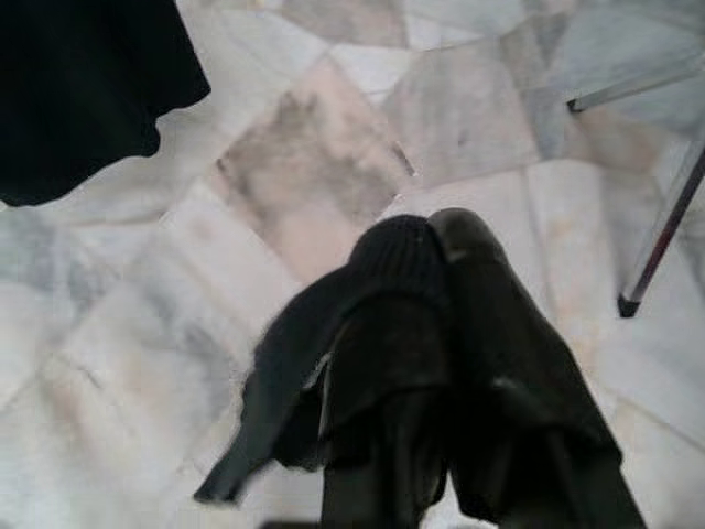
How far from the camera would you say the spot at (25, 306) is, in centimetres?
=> 72.2
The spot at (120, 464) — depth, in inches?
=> 25.4
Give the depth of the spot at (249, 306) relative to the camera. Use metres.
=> 0.727
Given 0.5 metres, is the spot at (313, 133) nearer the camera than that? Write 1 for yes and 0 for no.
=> 0
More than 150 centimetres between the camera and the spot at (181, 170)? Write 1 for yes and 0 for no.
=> 0
